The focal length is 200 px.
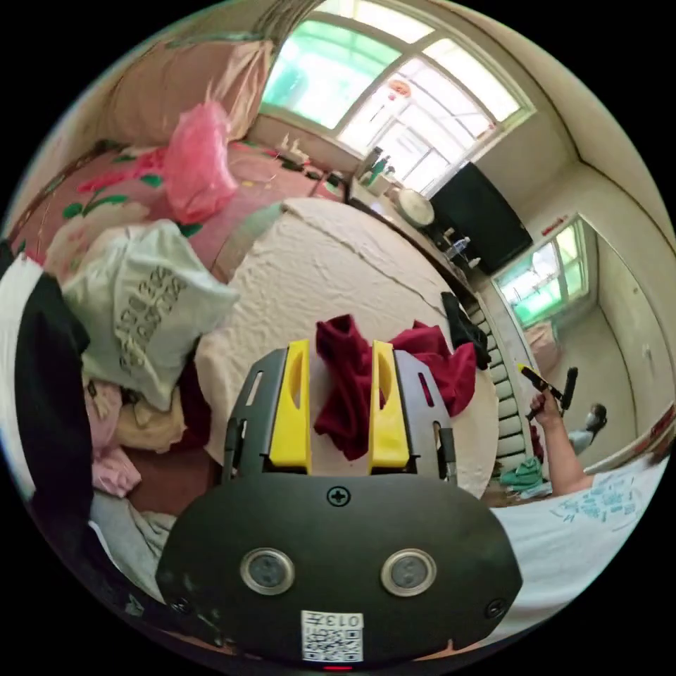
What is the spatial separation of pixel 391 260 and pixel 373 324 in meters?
0.400

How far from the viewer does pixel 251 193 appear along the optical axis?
0.616m

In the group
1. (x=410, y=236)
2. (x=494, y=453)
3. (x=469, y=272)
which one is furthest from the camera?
(x=469, y=272)

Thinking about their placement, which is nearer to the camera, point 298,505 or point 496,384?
point 298,505

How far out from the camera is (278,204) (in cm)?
52.3

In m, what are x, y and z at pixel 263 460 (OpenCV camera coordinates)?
(-0.027, 0.041, 0.059)

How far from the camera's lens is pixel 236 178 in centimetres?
62.5

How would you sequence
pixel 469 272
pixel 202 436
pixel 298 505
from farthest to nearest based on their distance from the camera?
pixel 469 272
pixel 202 436
pixel 298 505

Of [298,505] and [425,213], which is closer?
[298,505]

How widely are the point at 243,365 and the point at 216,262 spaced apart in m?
0.222

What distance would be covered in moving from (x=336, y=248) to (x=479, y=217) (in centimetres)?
150.2

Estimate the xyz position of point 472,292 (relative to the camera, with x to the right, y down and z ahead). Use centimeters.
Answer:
(108.4, -41.7, 139.0)

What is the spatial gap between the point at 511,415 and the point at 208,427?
1.563 metres

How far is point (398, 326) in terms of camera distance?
563 mm

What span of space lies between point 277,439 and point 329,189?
1.395m

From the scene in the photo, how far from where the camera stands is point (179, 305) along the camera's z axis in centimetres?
20.9

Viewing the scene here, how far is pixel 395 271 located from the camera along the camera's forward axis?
2.373 feet

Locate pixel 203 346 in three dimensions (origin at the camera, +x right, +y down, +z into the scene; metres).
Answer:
(-0.203, 0.005, 0.250)

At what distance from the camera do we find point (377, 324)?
1.658 ft

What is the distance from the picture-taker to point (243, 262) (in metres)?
0.361

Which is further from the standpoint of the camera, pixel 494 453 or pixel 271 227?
pixel 494 453

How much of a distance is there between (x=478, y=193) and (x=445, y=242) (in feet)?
1.764

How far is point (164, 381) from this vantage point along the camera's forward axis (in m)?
0.225
